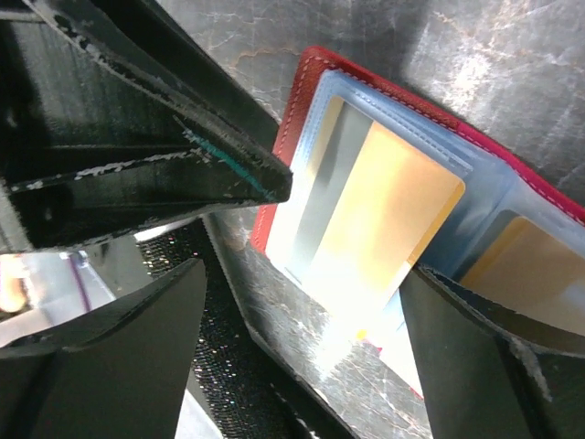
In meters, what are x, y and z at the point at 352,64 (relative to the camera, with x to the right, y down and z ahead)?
(0.022, -0.056, 0.141)

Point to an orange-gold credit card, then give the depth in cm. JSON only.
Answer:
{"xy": [387, 206], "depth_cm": 13.0}

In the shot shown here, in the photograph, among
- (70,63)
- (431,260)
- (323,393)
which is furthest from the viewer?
(323,393)

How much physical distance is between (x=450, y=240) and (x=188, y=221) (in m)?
0.148

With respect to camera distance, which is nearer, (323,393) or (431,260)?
(431,260)

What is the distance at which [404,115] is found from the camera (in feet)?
0.397

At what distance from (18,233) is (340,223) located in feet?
0.325

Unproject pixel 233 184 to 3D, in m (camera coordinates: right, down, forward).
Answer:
(-0.019, -0.011, 0.129)

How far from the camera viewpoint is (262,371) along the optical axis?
0.246 m

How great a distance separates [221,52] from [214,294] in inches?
5.13

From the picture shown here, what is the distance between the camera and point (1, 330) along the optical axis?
0.725m

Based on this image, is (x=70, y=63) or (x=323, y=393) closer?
(x=70, y=63)

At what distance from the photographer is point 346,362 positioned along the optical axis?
200 millimetres

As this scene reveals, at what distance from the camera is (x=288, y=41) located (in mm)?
159

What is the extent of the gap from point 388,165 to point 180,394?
9.5cm

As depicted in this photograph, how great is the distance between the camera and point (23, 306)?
890 mm

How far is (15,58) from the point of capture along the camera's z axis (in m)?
0.092

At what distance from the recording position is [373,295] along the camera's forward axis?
0.478ft
